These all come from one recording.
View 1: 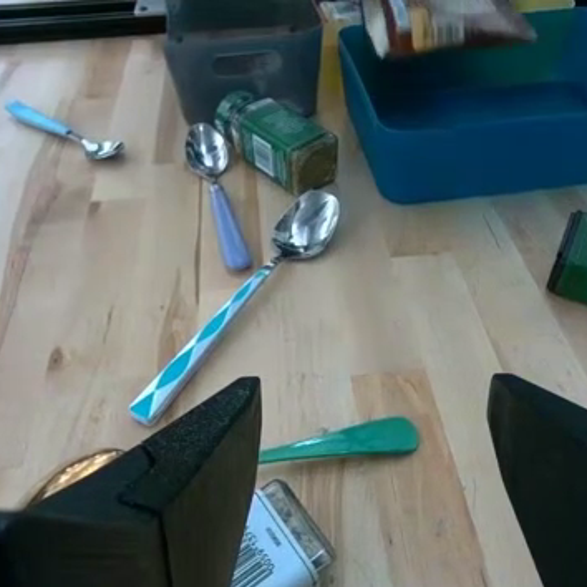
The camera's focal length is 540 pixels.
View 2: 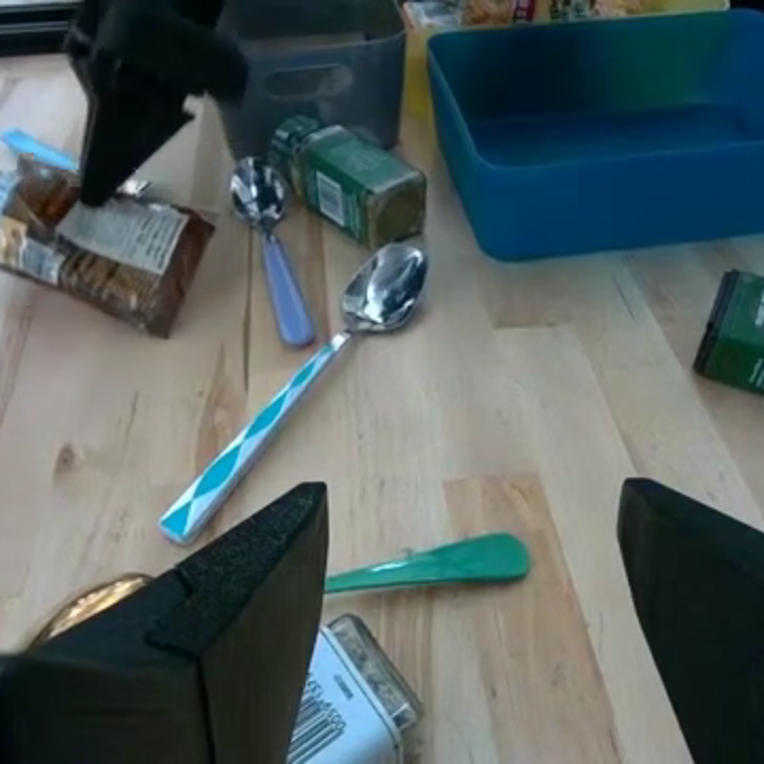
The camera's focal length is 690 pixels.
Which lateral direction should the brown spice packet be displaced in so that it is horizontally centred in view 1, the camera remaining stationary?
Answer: Left.
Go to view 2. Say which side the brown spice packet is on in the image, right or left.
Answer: Left.
